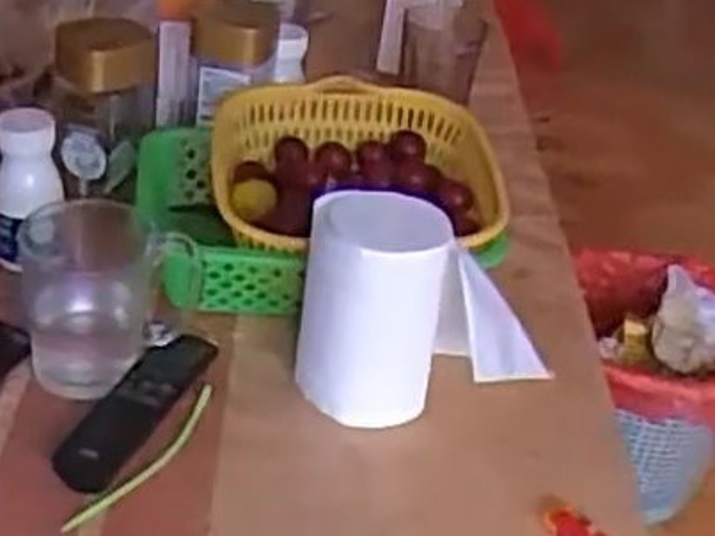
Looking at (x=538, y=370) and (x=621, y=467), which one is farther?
(x=538, y=370)

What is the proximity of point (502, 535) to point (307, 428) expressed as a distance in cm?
13.1

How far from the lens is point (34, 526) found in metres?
0.619

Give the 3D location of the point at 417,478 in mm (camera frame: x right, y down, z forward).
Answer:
(34, 120, 691)

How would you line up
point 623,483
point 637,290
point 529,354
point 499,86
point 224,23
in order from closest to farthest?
1. point 623,483
2. point 529,354
3. point 224,23
4. point 499,86
5. point 637,290

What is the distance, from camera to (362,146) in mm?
906

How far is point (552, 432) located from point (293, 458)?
161 mm

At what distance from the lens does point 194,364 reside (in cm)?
74.1

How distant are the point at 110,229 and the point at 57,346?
0.174m

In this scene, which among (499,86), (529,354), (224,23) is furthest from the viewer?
(499,86)

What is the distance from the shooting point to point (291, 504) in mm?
648

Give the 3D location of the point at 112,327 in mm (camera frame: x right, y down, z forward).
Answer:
(-153, 37, 731)

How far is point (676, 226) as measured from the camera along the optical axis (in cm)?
179.3

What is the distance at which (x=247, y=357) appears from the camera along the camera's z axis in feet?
2.505

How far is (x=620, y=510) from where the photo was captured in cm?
67.4

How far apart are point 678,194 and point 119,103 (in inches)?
44.02

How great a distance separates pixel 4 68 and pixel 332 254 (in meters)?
0.418

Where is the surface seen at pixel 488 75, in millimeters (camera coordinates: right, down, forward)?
(127, -188, 1165)

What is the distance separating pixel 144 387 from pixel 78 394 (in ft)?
0.153

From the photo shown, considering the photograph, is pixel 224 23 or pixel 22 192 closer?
pixel 22 192

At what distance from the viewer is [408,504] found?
26.43 inches

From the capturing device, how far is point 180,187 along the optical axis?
90.9 cm
